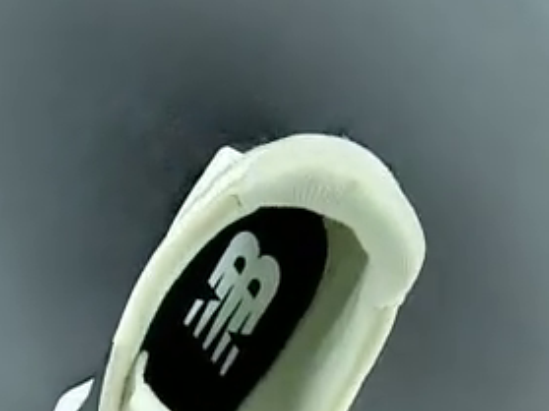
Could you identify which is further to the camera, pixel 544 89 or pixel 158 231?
pixel 544 89

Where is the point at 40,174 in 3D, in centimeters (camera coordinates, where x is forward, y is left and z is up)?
(19.3, 11.9, 2.3)

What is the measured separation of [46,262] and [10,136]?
0.240ft

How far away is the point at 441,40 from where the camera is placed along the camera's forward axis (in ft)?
0.722

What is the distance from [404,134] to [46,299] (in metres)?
0.207

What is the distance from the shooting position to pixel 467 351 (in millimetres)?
216

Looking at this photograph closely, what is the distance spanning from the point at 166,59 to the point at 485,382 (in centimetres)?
25.8

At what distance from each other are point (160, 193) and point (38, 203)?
2.59 inches

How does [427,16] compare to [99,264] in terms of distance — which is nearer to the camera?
[99,264]

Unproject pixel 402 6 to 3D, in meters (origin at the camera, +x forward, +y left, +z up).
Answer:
(0.218, -0.073, 0.121)

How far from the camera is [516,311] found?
0.220 metres

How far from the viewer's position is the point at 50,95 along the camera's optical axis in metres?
0.194

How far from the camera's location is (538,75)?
0.229m

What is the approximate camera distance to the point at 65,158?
0.638 ft

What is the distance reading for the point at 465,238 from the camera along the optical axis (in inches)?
8.56

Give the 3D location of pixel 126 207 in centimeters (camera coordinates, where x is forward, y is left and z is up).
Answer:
(19.7, 7.2, 0.1)

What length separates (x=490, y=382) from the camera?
217 millimetres

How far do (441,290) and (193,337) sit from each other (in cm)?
13.9

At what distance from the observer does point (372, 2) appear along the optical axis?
216 millimetres

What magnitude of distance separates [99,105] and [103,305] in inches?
4.08
